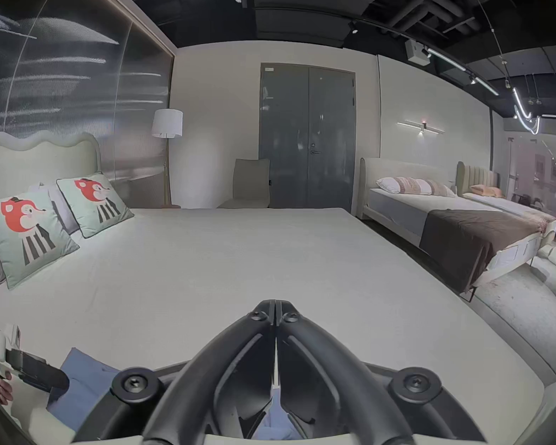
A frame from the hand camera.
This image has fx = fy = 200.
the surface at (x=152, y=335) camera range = 0.3 metres
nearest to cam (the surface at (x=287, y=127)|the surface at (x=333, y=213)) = The surface at (x=333, y=213)
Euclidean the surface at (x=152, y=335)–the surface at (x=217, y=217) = 0.9 metres
